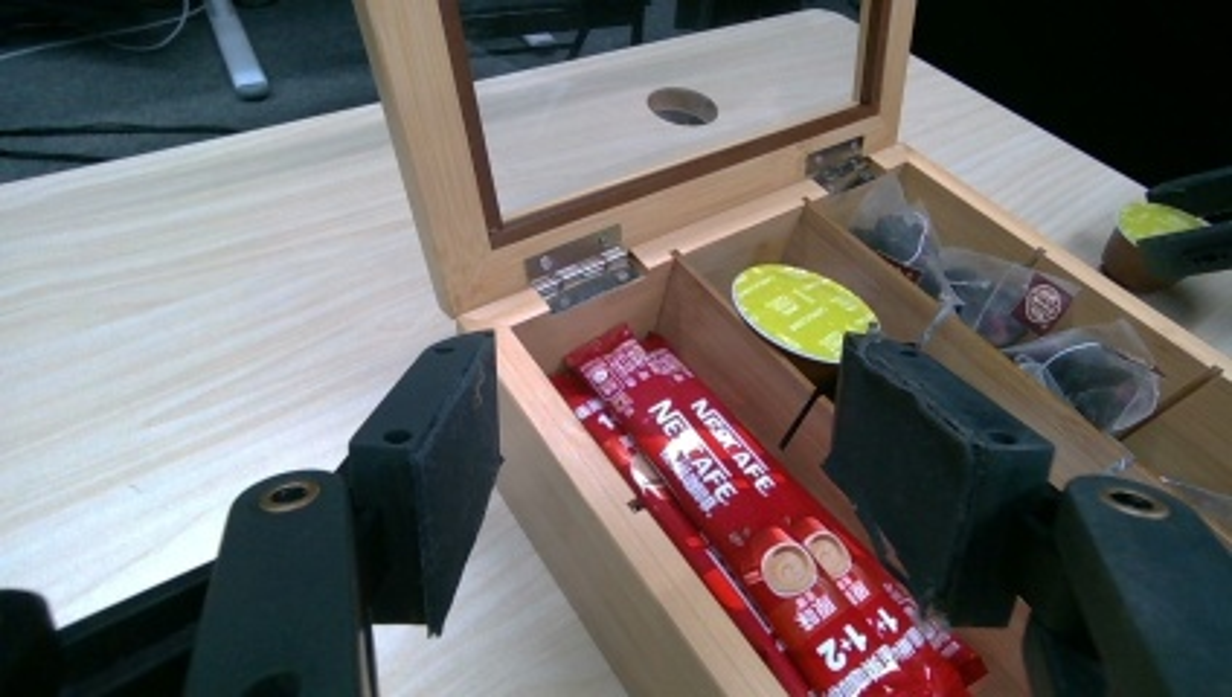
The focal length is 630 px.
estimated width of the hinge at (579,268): 1.9 centimetres
